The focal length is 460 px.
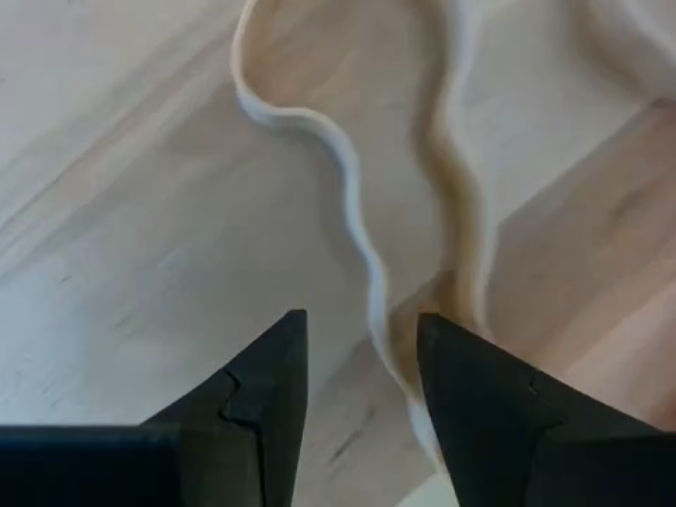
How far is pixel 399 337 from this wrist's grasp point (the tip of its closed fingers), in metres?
0.015

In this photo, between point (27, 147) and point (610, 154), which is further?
point (610, 154)

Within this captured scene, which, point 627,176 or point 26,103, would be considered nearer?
point 26,103

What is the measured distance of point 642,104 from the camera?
12.4cm

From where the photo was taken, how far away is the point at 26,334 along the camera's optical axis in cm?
10.8

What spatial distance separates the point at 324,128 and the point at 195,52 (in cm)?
3.6

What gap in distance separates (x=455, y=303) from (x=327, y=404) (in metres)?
0.043

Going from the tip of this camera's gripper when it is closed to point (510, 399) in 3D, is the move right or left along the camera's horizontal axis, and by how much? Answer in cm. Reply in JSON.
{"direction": "right", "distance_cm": 1.9}

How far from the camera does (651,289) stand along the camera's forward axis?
0.424 feet

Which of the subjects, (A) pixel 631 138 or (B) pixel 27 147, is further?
(A) pixel 631 138

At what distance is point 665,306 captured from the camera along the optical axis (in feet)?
0.427

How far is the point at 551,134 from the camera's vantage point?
0.399 feet

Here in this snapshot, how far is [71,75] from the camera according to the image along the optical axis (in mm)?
104

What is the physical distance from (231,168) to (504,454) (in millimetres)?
84

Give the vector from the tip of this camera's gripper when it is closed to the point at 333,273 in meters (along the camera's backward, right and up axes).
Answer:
(-0.007, -0.007, 0.015)

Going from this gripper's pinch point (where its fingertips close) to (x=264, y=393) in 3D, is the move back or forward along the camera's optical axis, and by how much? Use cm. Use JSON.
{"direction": "back", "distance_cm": 4.3}

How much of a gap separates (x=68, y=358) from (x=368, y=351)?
0.075 meters

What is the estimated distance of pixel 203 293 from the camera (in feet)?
0.370

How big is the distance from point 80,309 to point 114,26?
0.224 feet

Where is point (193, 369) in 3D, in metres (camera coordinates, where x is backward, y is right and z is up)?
(-0.114, -0.037, -0.030)

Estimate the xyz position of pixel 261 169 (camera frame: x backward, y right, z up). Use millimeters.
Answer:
(-112, -19, 21)

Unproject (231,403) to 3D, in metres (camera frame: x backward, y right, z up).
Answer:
(-0.063, -0.015, -0.021)

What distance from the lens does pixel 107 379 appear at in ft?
0.365

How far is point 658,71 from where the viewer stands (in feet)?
0.403
